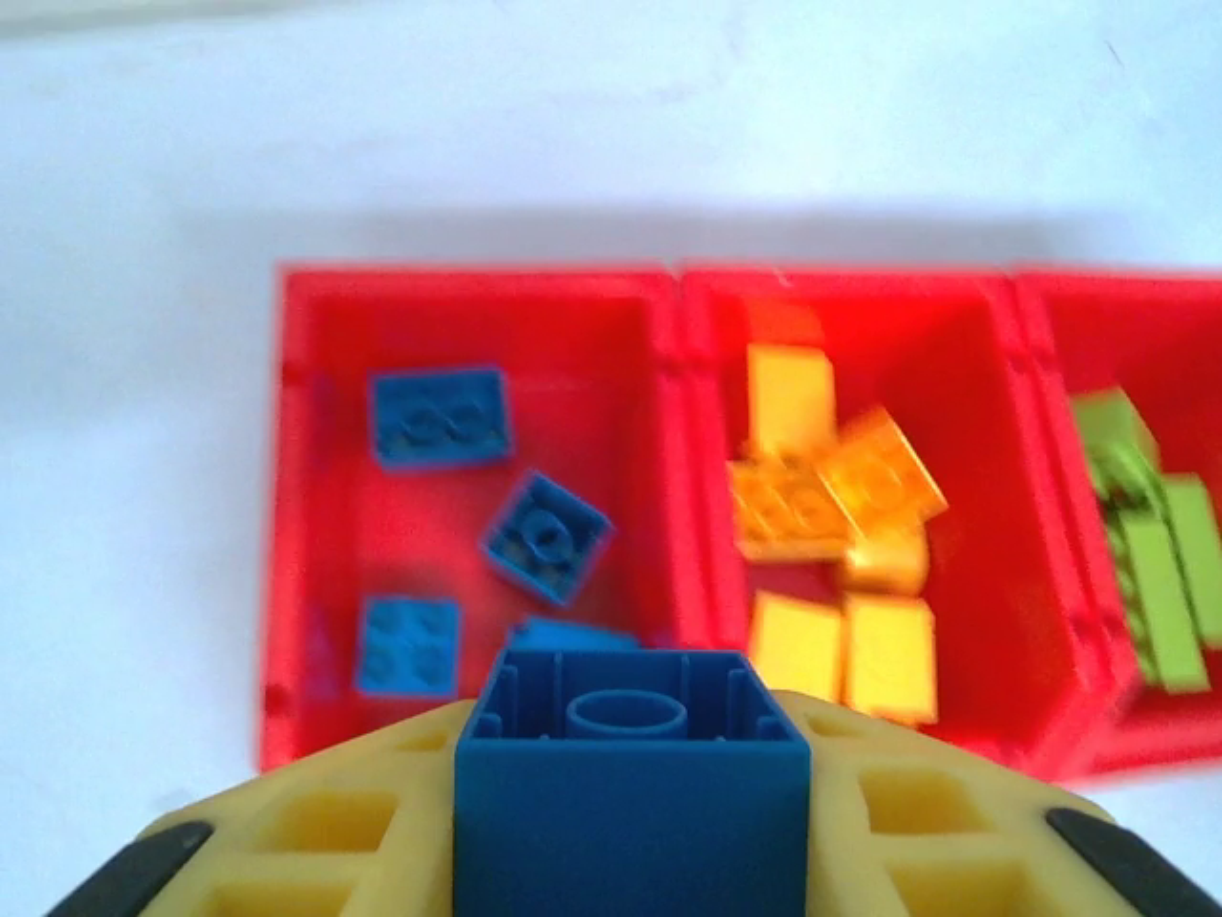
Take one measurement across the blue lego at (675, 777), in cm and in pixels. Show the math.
True span ≈ 3.3 cm
Edge pixels: (455, 777), (810, 777)
Apparent span = 810 − 455 = 355 px
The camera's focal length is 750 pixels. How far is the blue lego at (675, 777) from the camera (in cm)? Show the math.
Distance from the camera = focal length × true span / apparent span = 750 × 3.3 / 355 = 7.0 cm
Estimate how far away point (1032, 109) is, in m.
0.390
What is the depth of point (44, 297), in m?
0.284
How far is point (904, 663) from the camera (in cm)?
26.4
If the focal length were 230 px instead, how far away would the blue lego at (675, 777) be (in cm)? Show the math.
Distance from the camera = focal length × true span / apparent span = 230 × 3.3 / 355 = 2.1 cm
